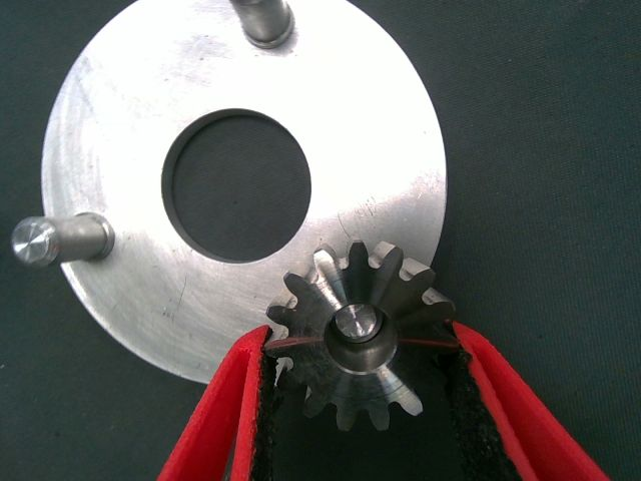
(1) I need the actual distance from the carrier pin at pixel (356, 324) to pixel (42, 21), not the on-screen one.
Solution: 14.8 centimetres
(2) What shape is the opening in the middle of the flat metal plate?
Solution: The opening is round.
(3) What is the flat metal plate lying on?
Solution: The plate is lying on a dark surface.
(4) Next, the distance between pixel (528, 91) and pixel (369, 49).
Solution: 5.3 centimetres
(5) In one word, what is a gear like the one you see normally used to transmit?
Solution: Motion
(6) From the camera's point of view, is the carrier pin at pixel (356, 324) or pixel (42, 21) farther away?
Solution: pixel (42, 21)
